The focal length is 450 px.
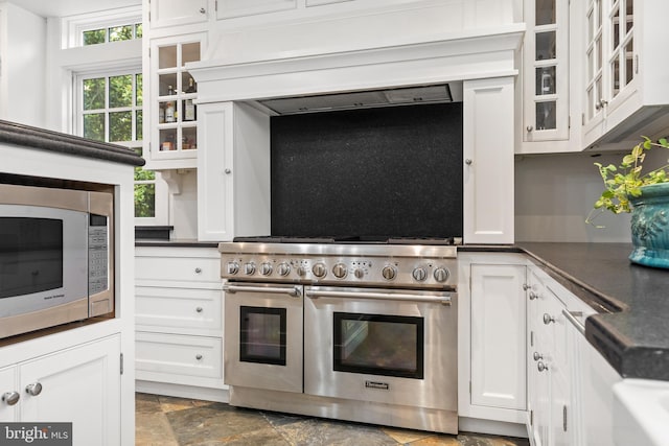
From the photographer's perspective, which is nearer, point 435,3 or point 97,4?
point 435,3

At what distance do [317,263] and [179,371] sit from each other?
3.64 ft

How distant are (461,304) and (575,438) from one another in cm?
119

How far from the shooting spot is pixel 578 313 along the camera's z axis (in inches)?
39.7

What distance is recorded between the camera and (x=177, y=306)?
2652mm

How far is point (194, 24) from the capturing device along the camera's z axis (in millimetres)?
2951

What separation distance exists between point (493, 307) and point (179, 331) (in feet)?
5.82

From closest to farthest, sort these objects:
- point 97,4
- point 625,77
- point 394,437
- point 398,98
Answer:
1. point 625,77
2. point 394,437
3. point 398,98
4. point 97,4

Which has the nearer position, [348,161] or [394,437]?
[394,437]

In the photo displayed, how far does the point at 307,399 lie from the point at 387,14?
2.18 metres

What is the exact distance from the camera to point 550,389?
137 centimetres

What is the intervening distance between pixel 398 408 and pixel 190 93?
234 centimetres

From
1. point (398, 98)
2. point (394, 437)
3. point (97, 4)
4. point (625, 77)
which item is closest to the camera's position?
point (625, 77)

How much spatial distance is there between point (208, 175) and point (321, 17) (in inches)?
45.8

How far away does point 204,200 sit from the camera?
274 cm

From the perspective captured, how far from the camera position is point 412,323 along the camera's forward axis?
7.27ft

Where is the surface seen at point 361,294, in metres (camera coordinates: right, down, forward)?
(0.13, 0.36, 2.26)

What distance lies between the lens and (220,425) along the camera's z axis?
7.61ft

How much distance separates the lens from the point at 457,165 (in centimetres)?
273

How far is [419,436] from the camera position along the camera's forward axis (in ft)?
7.23

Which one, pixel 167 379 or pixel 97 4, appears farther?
pixel 97 4

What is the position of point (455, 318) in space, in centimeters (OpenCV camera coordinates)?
(59, 46, 217)

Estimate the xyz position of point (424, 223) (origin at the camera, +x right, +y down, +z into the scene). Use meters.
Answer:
(0.56, 0.00, 2.79)
